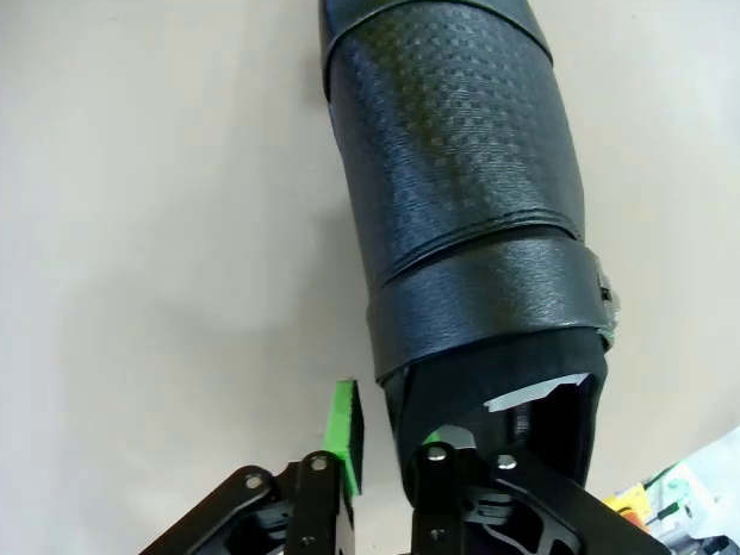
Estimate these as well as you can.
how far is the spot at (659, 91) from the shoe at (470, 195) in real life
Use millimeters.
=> Around 142 millimeters
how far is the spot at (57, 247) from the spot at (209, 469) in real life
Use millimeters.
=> Around 146 millimeters
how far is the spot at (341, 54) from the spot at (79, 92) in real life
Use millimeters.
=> Around 123 millimeters
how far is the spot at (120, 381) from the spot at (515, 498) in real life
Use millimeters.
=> Around 198 millimeters
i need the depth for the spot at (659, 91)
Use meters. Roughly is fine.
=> Around 0.16 meters
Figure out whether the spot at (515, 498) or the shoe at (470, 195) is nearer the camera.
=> The spot at (515, 498)
